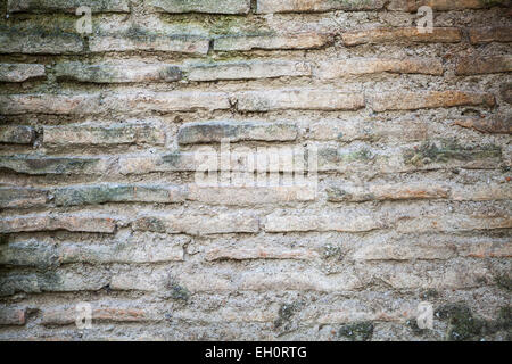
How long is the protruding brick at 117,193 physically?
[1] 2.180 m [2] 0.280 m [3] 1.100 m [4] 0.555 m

[2]

